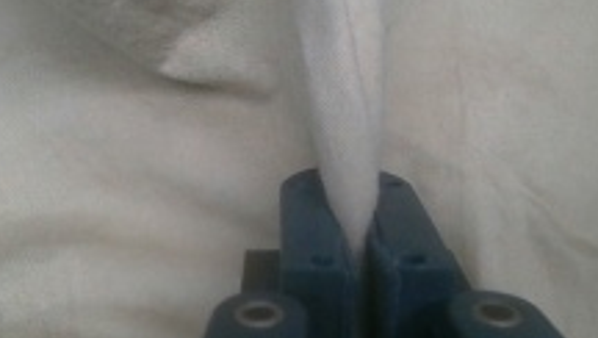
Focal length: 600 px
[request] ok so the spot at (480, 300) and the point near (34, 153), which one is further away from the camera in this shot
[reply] the point near (34, 153)
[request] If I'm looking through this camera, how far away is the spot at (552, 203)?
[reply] 143 millimetres
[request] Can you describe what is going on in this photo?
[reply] A dark blue gripper at the bottom of the view is pinching a narrow fold of pale fabric between its jaws. More pale, cream-coloured fabric with soft wrinkles fills the background.
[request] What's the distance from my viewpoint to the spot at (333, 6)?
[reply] 102 millimetres
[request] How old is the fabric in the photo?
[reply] The photo can't tell us that.
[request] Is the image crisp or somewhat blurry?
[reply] Somewhat blurry
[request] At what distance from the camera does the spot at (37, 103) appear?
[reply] 142 millimetres
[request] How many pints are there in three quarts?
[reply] Six pints
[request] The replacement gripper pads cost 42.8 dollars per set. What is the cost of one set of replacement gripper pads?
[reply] One set of replacement gripper pads costs 42.8 dollars.
